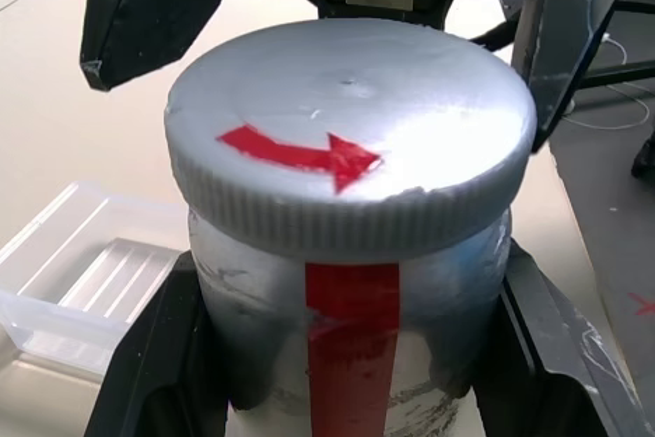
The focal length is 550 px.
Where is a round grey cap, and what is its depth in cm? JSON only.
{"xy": [363, 140], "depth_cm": 7.5}
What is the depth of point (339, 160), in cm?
7.1
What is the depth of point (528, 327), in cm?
8.7
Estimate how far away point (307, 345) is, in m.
0.082
